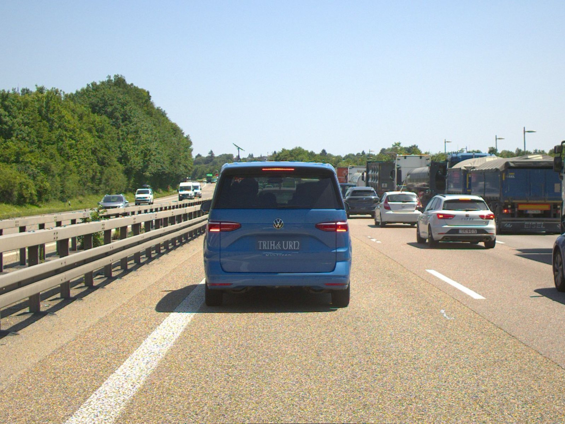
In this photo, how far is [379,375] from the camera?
10111 millimetres

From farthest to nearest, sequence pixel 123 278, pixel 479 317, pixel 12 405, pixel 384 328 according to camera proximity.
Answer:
pixel 123 278 → pixel 479 317 → pixel 384 328 → pixel 12 405

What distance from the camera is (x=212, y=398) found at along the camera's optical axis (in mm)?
9029

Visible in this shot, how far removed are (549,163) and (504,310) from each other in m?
27.3

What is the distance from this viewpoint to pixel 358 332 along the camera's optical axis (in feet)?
43.5

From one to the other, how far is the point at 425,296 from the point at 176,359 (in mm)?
7461

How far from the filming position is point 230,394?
9.23 metres

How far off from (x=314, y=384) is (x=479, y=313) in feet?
19.7

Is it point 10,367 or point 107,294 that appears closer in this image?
point 10,367

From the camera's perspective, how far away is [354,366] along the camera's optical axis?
34.9 ft

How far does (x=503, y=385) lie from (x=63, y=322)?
250 inches

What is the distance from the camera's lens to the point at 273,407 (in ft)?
28.7

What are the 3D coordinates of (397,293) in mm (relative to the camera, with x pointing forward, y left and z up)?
(18437, -1755, -1226)

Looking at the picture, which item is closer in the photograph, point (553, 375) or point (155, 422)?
point (155, 422)

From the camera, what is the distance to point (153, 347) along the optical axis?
11914 millimetres

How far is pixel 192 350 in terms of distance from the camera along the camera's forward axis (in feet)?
38.5

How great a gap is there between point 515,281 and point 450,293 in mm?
2528

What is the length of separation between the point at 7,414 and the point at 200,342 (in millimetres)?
4045

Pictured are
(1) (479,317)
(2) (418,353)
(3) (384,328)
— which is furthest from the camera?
(1) (479,317)

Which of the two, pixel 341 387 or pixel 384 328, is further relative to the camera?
pixel 384 328

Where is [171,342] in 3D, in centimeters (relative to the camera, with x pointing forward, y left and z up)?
(1232, 112, -132)

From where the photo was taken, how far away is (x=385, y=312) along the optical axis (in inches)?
607

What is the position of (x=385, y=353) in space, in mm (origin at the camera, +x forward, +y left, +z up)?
(11467, -979, -1334)
